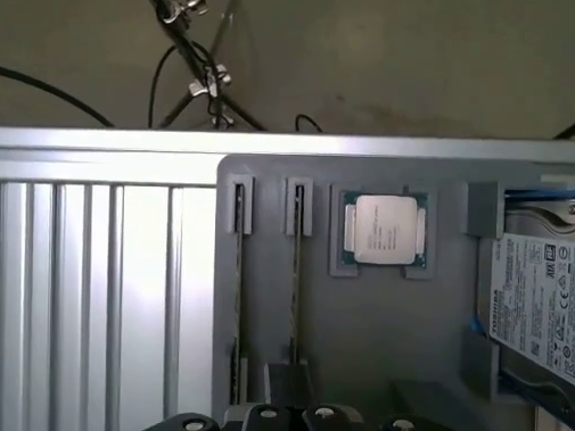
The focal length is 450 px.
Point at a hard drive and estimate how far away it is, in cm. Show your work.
Position in the image: (545, 307)
Edges: (546, 190), (546, 408)
Apparent size = 408 - 190 = 218 px
Physical size ≈ 10.7 cm
Distance from the camera = focal length * physical size / apparent size = 450 * 10.7 / 218 = 22.1 cm
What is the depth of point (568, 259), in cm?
19.9
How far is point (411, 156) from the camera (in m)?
0.29
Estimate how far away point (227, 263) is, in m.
0.29
